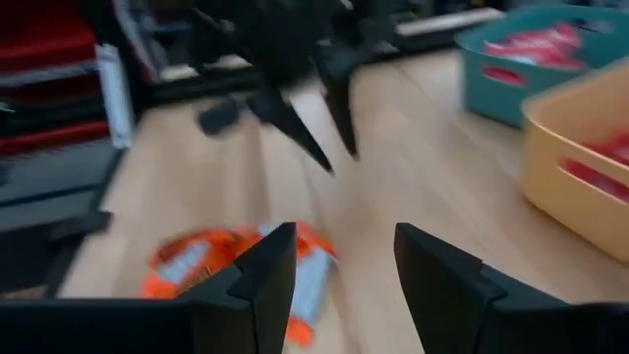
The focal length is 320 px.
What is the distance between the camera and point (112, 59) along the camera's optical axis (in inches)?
18.05

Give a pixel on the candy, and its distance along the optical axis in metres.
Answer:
[218,258], 0.258 metres

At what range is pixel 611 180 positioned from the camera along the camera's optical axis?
8.33 inches

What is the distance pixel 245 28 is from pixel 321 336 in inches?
9.19

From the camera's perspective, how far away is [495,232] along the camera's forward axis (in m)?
0.262

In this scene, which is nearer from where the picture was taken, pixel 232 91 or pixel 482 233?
pixel 482 233

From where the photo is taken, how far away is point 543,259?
0.239 m

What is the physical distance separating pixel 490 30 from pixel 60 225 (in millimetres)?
557

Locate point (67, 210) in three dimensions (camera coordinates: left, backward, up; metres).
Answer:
(1.333, -1.700, -0.171)

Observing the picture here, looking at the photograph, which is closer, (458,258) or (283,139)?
(458,258)

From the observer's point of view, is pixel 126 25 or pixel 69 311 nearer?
pixel 69 311

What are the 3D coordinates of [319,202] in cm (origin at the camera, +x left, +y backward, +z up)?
(-0.4, -31.6, -2.3)

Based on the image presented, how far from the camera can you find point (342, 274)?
250 mm

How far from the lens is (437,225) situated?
275mm

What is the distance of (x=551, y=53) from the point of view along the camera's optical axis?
36.6 cm

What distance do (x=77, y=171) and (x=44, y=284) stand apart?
2.097 meters

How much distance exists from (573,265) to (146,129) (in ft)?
1.733

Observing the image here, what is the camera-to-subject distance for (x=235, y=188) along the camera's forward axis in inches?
13.75
